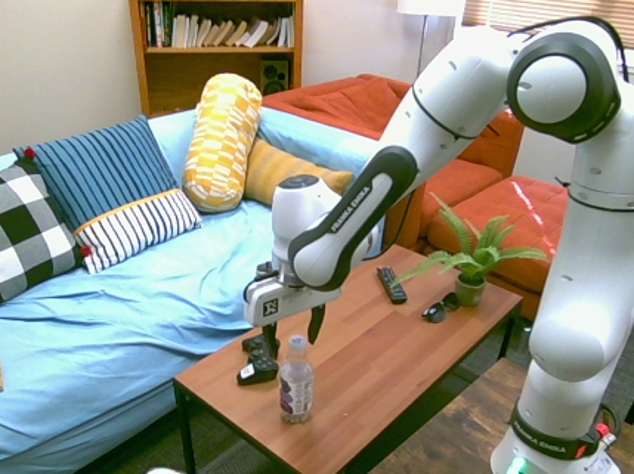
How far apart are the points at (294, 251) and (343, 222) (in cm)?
9.3
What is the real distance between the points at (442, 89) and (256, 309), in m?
0.468
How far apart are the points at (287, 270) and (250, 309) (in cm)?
9.4
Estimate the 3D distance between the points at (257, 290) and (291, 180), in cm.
19.3
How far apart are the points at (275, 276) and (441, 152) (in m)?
0.369
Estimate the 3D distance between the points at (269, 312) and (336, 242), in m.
0.244
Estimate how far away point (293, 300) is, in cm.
105.5
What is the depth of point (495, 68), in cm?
69.0
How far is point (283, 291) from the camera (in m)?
1.030
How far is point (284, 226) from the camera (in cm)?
95.6
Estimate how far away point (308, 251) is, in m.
0.858
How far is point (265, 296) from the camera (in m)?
1.011
